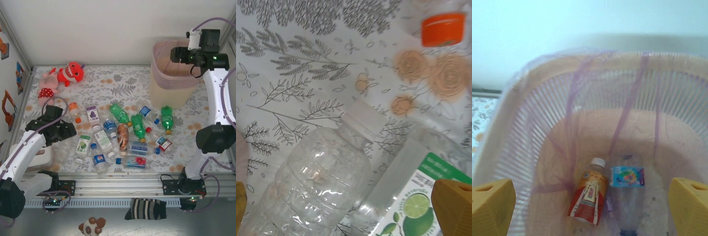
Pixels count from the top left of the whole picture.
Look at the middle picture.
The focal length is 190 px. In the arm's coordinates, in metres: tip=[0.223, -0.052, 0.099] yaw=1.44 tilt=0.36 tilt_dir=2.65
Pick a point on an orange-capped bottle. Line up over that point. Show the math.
Orange-capped bottle: at (442, 29)
Spot straight below the gripper: (328, 153)
Offset right in the image ≈ 0.086 m
Offset up in the image ≈ 0.093 m
Image right, in the arm's axes = (cos(yaw), sin(yaw)) = (cos(1.44), sin(1.44)) = (0.130, 0.991)
Image up, in the arm's axes = (-sin(yaw), cos(yaw)) = (-0.991, 0.130)
Move = offset right × image right + offset up × image up = 0.086 × (0.130, 0.991) + 0.093 × (-0.991, 0.130) = (-0.081, 0.097) m
Target = tip + move = (0.223, -0.052) + (-0.081, 0.097) = (0.142, 0.045) m
Distance to move = √((-0.081)² + 0.097²) = 0.126 m
Lined up already (within 0.02 m)? 0.126 ≥ 0.02, so no
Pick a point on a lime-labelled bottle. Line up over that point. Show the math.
Lime-labelled bottle: at (415, 201)
Spot straight below the gripper: (328, 153)
Offset right in the image ≈ 0.071 m
Offset up in the image ≈ -0.042 m
Image right, in the arm's axes = (cos(yaw), sin(yaw)) = (cos(1.44), sin(1.44)) = (0.130, 0.991)
Image up, in the arm's axes = (-sin(yaw), cos(yaw)) = (-0.991, 0.130)
Move = offset right × image right + offset up × image up = 0.071 × (0.130, 0.991) + (-0.042) × (-0.991, 0.130) = (0.051, 0.065) m
Target = tip + move = (0.223, -0.052) + (0.051, 0.065) = (0.274, 0.013) m
Distance to move = √(0.051² + 0.065²) = 0.083 m
Lined up already (within 0.02 m)? 0.083 ≥ 0.02, so no
